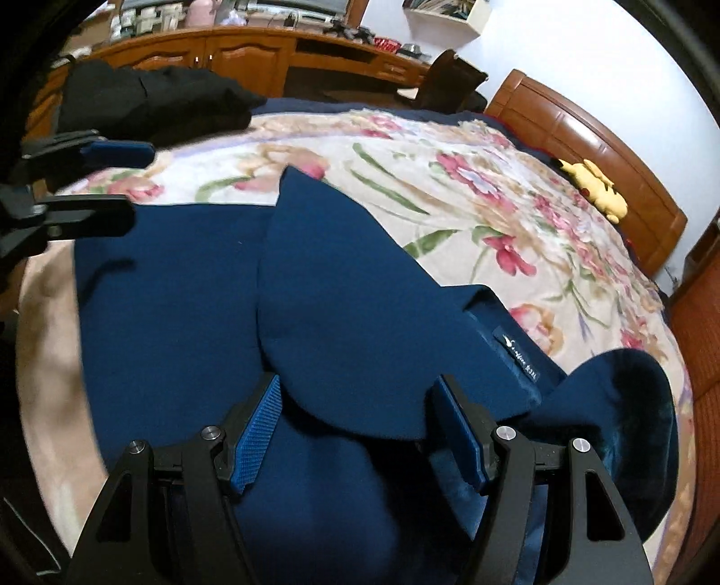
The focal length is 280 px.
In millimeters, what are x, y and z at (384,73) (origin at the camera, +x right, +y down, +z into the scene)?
(151, -1287, 1194)

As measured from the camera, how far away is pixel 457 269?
1.054 feet

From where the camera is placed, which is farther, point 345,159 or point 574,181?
point 574,181

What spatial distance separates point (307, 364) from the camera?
0.12 meters

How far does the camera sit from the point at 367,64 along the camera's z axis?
108.8 cm

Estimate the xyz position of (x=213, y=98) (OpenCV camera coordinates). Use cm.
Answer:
(-22.1, -32.1, 31.4)

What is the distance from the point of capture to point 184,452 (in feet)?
0.20

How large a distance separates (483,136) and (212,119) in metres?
1.21

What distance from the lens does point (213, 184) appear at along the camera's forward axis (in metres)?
0.29

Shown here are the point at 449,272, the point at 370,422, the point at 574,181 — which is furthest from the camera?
the point at 574,181

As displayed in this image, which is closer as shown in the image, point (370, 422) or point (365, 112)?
point (370, 422)

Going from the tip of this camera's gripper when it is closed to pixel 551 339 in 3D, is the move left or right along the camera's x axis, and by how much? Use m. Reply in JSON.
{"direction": "right", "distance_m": 0.246}

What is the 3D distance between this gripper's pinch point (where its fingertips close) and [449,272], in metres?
0.22

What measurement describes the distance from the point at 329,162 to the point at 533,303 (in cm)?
36.4

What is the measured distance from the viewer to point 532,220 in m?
0.57

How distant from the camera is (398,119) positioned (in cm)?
76.6

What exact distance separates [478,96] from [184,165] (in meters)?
1.78

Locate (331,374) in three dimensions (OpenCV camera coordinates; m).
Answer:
(-0.011, 0.030, 0.122)

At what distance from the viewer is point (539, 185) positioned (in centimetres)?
88.9

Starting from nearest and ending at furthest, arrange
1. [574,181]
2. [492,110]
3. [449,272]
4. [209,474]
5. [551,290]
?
[209,474] → [449,272] → [551,290] → [574,181] → [492,110]

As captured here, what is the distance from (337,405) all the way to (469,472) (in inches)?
2.38

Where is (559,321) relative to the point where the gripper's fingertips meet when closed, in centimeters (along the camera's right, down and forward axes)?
(28.9, -1.5, 20.8)

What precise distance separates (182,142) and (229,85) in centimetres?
12.0

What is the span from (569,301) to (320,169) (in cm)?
45.3

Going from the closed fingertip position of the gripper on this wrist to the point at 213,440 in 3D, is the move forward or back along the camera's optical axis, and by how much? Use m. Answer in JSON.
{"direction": "back", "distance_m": 0.062}

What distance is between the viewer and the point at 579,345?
32.1 centimetres

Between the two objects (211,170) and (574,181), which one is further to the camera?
(574,181)
